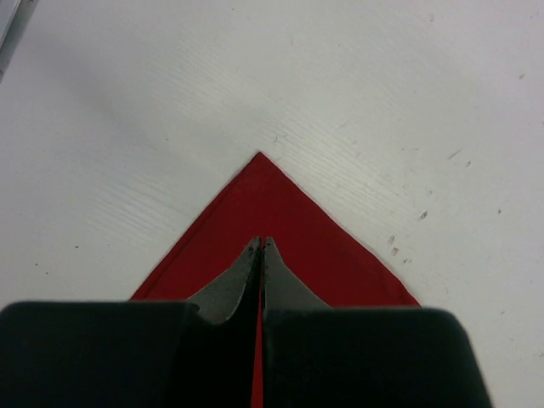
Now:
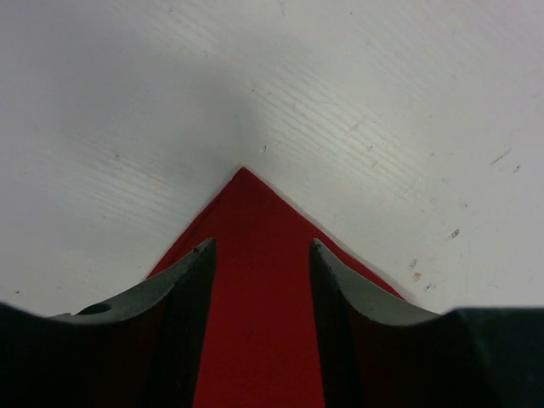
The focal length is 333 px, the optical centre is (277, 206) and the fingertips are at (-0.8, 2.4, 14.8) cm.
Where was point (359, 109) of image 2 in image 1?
[346, 112]
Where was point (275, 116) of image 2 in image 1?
[284, 115]
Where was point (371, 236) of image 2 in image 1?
[357, 214]
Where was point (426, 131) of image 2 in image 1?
[396, 131]
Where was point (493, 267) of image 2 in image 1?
[457, 246]
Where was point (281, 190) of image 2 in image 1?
[288, 172]
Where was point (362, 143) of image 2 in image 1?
[349, 138]
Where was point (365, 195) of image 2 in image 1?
[352, 179]
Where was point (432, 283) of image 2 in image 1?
[408, 258]
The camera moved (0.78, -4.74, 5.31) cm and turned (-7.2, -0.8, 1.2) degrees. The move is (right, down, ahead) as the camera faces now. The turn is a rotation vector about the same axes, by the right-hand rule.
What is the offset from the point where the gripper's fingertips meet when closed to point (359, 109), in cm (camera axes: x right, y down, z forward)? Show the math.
In image 1: (346, 112)
Lens distortion: small
Without the rotation = (346, 112) rotated by (7.2, 0.8, -1.2) degrees = (352, 63)
Parallax in y = 63 - 109 = -46 px
Pixels from centre = 63 - 206 = -143 px
Depth = (focal length · move down - pixels from centre · move ahead) / parallax = (333 · (-4.74) - (-143) · 5.31) / (-46) = (-1578.42 - (-759.33)) / (-46) = -819.09 / (-46) = 17.8 cm
Right of the camera = (x - centre x) · depth / focal length = (359 - 277) · 17.8 / 333 = 4.4 cm
Down from the camera = (y - centre y) · depth / focal length = (109 - 206) · 17.8 / 333 = -5.2 cm
Offset = (right, down, depth) - fingertips = (4.4, -5.2, 17.8) - (-0.8, 2.4, 14.8) = (5.2, -7.6, 3.0) cm
Would closing now pinch that exact spot? no
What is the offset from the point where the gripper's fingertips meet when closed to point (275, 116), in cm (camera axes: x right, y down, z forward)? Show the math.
In image 1: (284, 115)
Lens distortion: small
Without the rotation = (284, 115) rotated by (7.2, 0.8, -1.2) degrees = (287, 68)
Parallax in y = 68 - 116 = -48 px
Pixels from centre = 68 - 206 = -138 px
Depth = (focal length · move down - pixels from centre · move ahead) / parallax = (333 · (-4.74) - (-138) · 5.31) / (-48) = (-1578.42 - (-732.78)) / (-48) = -845.64 / (-48) = 17.6 cm
Right of the camera = (x - centre x) · depth / focal length = (275 - 277) · 17.6 / 333 = -0.1 cm
Down from the camera = (y - centre y) · depth / focal length = (116 - 206) · 17.6 / 333 = -4.8 cm
Offset = (right, down, depth) - fingertips = (-0.1, -4.8, 17.6) - (-0.8, 2.4, 14.8) = (0.7, -7.2, 2.8) cm
Would closing now pinch that exact spot? no
